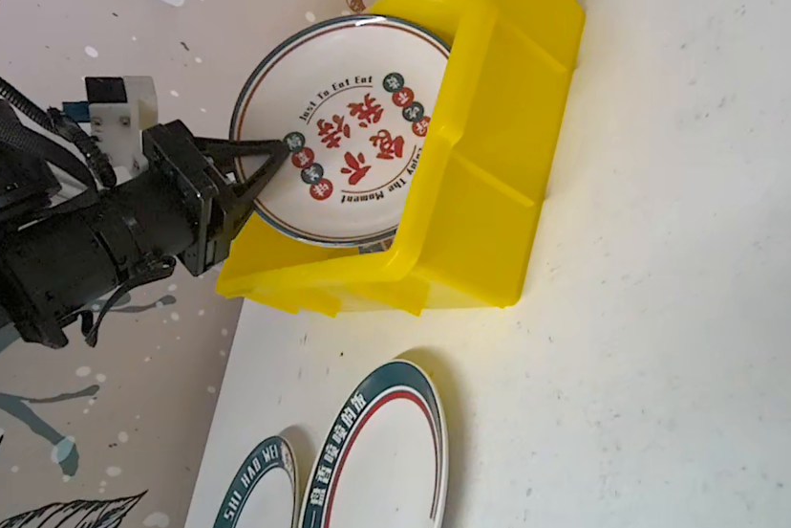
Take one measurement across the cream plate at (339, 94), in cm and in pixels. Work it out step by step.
Actual size ~ 18.0 cm
Edge pixels: (294, 237), (363, 16)
Size in pixels = sqrt((363 - 294)**2 + (237 - 16)**2) = 232 px
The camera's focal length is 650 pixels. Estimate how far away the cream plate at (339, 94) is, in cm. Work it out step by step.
Depth = focal length * actual size / size in pixels = 650 * 18.0 / 232 = 50.4 cm
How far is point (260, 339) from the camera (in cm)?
76.5
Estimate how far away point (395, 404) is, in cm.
46.3
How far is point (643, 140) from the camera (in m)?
0.38
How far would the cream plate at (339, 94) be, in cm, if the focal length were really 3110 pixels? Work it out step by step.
Depth = focal length * actual size / size in pixels = 3110 * 18.0 / 232 = 241.3 cm
